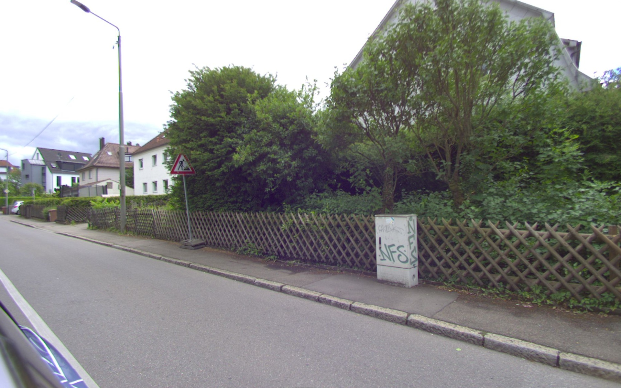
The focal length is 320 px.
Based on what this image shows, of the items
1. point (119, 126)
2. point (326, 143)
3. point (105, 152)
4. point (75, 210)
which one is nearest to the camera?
point (326, 143)

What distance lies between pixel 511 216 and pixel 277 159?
15.9 feet

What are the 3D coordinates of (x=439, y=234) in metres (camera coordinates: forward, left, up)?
(5.09, -2.10, -0.64)

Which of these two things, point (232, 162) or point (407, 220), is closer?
point (407, 220)

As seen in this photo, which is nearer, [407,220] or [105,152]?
[407,220]

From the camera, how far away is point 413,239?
506 cm

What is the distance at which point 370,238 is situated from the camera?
5.89m

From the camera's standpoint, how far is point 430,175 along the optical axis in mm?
8762

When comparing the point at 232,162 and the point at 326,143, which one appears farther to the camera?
the point at 232,162

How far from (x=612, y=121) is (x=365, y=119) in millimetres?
5053

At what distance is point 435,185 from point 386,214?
10.3ft

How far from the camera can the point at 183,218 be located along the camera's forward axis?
10530 mm

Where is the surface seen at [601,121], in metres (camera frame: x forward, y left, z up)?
(6.68, -6.11, 1.44)

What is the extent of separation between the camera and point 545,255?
15.2 feet

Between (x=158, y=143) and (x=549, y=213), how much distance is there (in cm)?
3798

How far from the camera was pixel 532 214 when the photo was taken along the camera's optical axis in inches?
201

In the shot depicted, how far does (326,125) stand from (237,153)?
8.28 ft

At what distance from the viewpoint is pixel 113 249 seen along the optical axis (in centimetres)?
1041

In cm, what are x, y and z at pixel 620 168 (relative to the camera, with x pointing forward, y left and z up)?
(647, -631, 47)

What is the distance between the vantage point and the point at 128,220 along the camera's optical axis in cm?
1361

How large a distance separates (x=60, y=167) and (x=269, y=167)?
8741 centimetres

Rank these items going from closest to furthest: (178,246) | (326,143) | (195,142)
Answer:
(326,143) < (195,142) < (178,246)

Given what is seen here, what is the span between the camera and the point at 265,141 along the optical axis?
25.7ft
